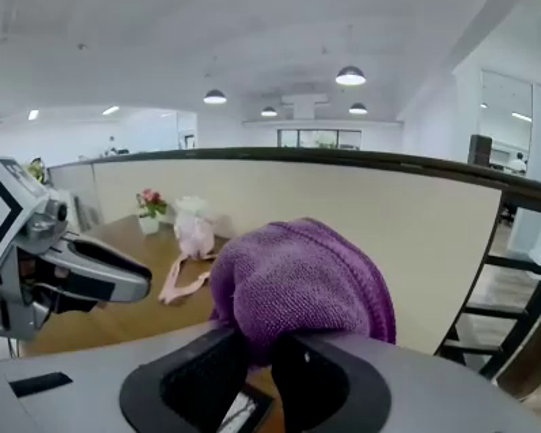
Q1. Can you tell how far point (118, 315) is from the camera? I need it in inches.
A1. Roughly 12.7 inches.

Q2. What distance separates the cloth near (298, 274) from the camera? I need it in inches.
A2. Looks like 3.7 inches.

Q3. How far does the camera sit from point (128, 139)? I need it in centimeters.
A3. Roughly 454.3 centimeters.

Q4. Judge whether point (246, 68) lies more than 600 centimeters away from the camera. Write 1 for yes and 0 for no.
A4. 0

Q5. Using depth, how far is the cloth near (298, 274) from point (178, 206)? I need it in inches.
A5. 19.1 inches

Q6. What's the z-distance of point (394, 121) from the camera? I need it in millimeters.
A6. Roughly 4434 millimeters.

